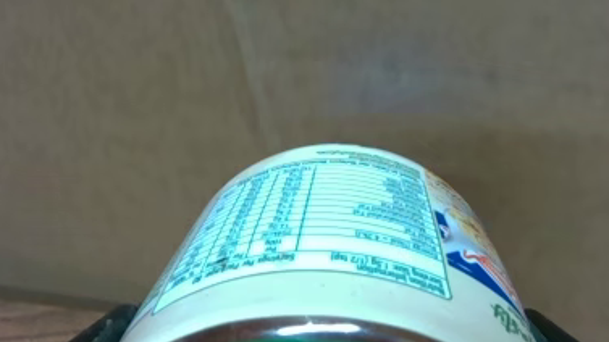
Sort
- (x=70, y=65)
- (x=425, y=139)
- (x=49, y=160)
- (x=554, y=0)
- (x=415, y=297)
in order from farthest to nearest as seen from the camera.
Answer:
(x=49, y=160) → (x=70, y=65) → (x=425, y=139) → (x=554, y=0) → (x=415, y=297)

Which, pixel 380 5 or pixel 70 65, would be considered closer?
pixel 380 5

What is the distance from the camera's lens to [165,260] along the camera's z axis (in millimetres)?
244

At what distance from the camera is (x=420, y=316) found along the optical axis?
0.062 meters

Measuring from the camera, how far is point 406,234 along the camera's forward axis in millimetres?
77

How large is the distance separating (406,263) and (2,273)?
0.289m

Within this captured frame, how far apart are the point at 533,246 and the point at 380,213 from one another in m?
0.121

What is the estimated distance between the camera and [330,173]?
3.57 inches

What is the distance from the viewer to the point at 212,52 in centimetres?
16.3

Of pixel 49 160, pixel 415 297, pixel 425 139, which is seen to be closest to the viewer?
pixel 415 297

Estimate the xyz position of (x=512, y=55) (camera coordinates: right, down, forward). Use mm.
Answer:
(56, -31, 135)

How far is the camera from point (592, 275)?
0.180 metres

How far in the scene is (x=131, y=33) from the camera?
6.57 inches

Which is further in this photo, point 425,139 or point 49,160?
point 49,160

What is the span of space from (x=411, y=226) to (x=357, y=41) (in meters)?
0.080

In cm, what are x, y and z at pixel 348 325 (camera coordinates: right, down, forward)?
(0.5, 1.7, 6.0)

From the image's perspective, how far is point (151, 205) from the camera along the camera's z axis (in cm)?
22.2

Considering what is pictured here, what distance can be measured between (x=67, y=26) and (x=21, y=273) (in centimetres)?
17.1

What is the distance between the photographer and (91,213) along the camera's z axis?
237 mm

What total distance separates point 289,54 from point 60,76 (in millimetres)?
89

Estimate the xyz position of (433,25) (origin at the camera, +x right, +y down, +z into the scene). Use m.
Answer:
(0.035, -0.039, 0.136)

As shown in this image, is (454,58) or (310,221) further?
(454,58)

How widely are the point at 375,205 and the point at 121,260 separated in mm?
200
